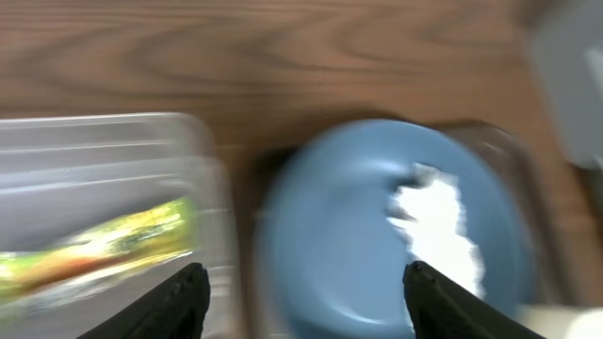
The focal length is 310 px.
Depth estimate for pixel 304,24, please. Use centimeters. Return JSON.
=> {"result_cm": 31.8}
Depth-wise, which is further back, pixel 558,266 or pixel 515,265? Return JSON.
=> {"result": "pixel 558,266"}
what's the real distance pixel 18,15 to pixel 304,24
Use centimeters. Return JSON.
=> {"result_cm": 25.8}
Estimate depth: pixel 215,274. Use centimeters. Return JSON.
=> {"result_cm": 23.5}
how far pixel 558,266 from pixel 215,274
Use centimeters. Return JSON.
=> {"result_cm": 31.5}
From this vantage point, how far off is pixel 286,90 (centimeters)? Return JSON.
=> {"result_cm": 29.5}
